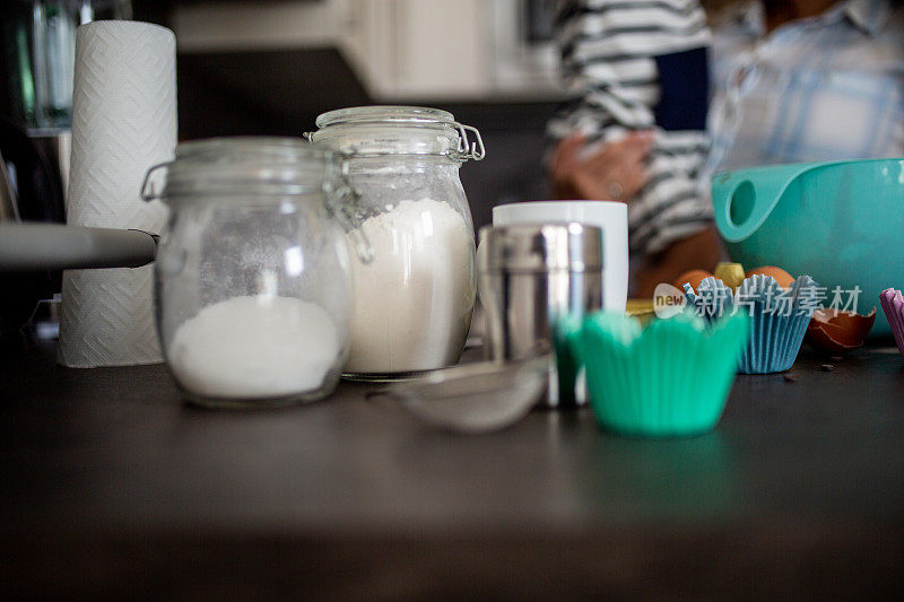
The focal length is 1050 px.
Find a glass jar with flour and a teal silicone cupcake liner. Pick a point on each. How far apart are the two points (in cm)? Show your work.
Glass jar with flour: pixel (408, 235), depth ≈ 62.4 cm
Teal silicone cupcake liner: pixel (659, 372), depth ≈ 48.7 cm
Difference in the image plane ≈ 14.2 cm
Depth difference = 62.4 - 48.7 = 13.7 cm
Distance = √(difference in the image plane² + depth difference²) = √(14.2² + 13.7²) = 19.7 cm
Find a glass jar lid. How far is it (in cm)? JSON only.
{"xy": [245, 168], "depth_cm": 54.9}
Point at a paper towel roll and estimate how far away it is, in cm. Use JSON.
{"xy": [115, 184], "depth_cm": 72.1}
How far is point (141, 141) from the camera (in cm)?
73.0
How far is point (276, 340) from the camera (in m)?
0.555
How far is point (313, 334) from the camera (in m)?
0.566
